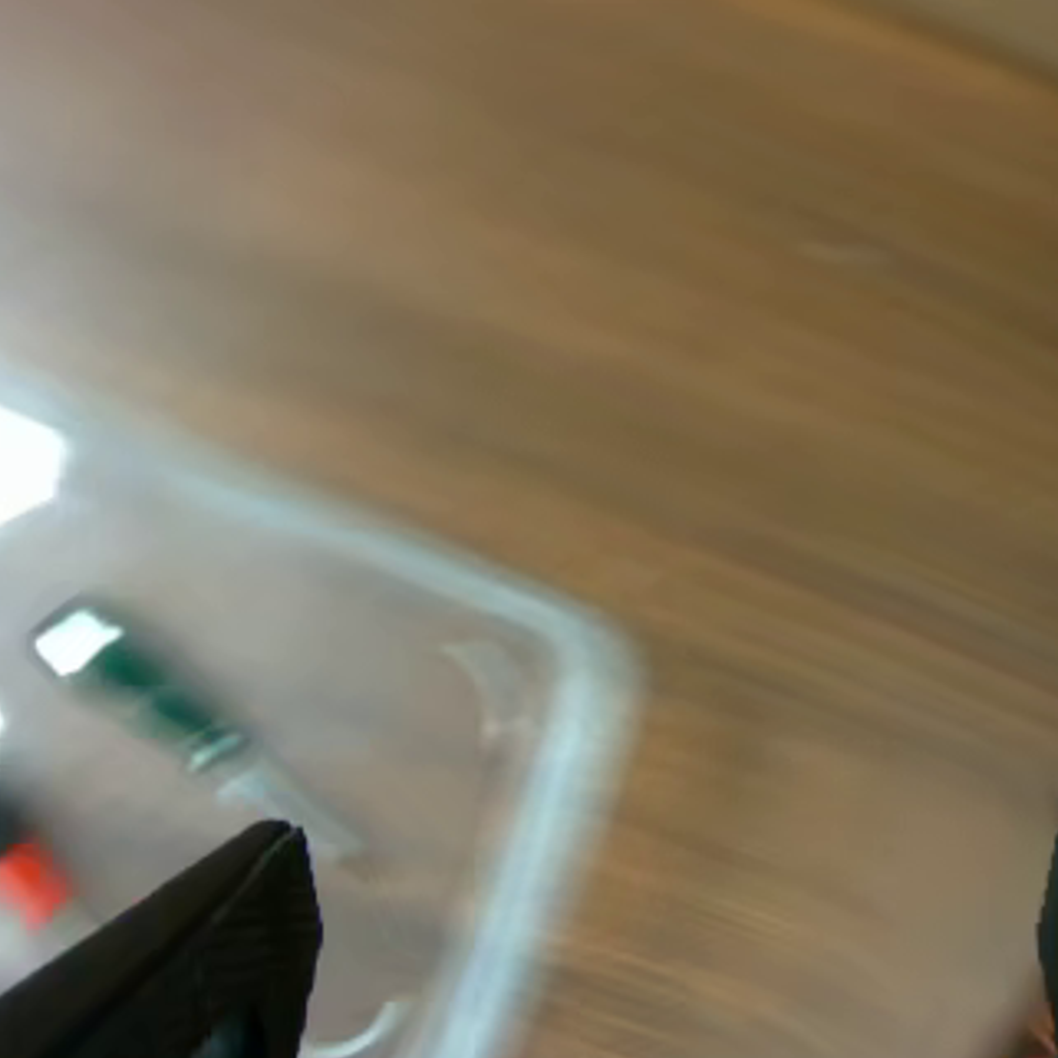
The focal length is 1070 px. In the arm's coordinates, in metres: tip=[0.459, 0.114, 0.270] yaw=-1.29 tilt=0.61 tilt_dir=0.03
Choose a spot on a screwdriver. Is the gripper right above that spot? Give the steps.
Screwdriver: at (103, 657)
Where the gripper would land: (538, 709)
Gap right in the picture: about -0.143 m
Gap up in the picture: about 0.015 m
Picture right, in the arm's axes = (cos(yaw), sin(yaw)) = (cos(-1.29), sin(-1.29)) = (0.277, -0.961)
Picture up, in the arm's axes = (-sin(yaw), cos(yaw)) = (0.961, 0.277)
Move = gap right * picture right + gap up * picture up = -0.143 * (0.277, -0.961) + 0.015 * (0.961, 0.277) = (-0.025, 0.142) m
Target = tip + move = (0.459, 0.114) + (-0.025, 0.142) = (0.434, 0.256) m
Length of the move = sqrt((-0.025)^2 + 0.142^2) = 0.144 m
Lined up (within 0.02 m)? 0.144 >= 0.02, so no
